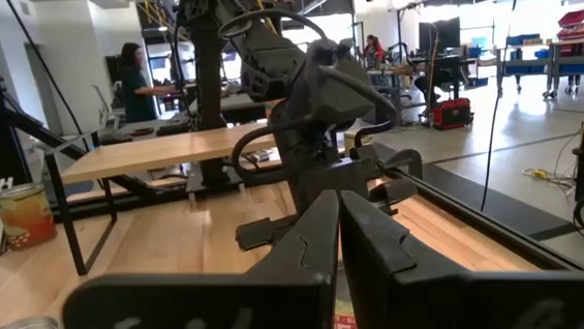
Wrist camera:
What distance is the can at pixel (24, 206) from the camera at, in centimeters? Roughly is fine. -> 56
